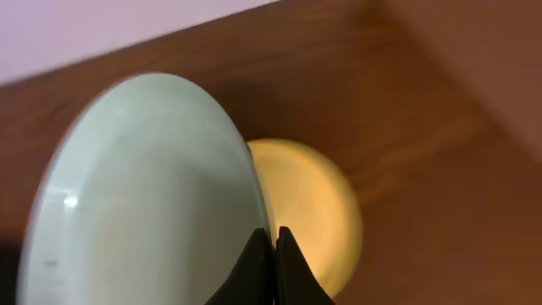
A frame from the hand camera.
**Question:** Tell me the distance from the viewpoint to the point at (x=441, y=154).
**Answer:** 33.8 centimetres or so.

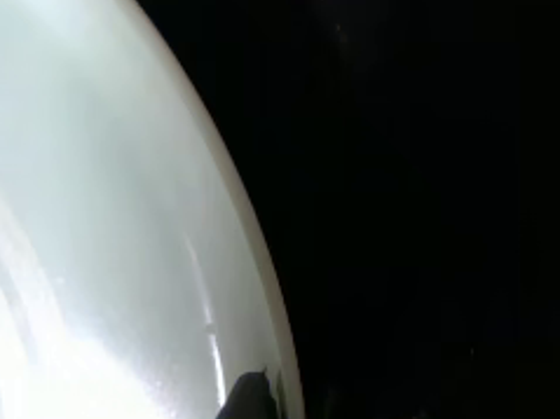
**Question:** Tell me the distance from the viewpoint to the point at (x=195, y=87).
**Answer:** 10.0 centimetres or so.

